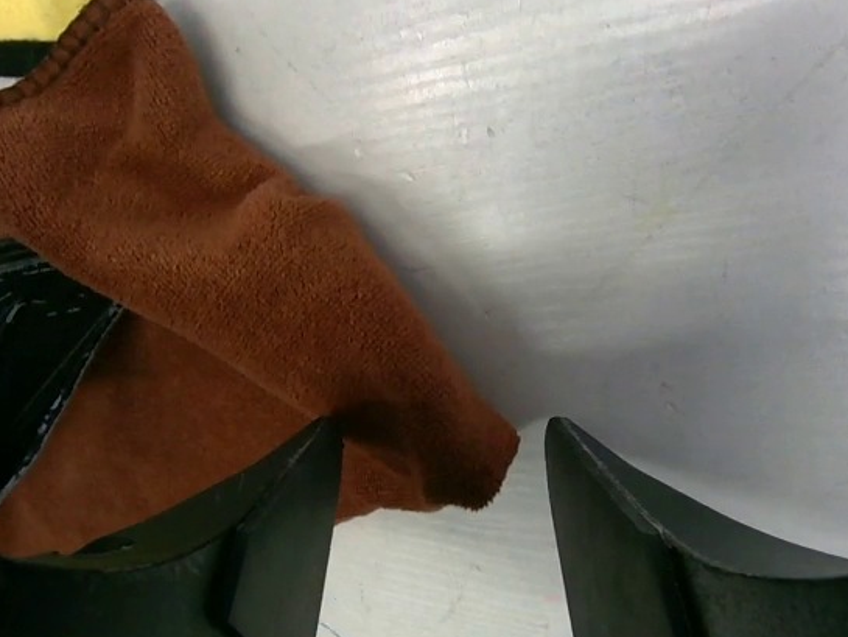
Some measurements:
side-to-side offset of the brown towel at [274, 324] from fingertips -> 3.9 centimeters left.
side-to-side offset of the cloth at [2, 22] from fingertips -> 13.0 centimeters left.
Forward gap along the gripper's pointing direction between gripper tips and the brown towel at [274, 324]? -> About 1.4 centimeters.
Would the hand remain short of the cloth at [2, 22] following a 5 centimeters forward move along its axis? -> Yep.
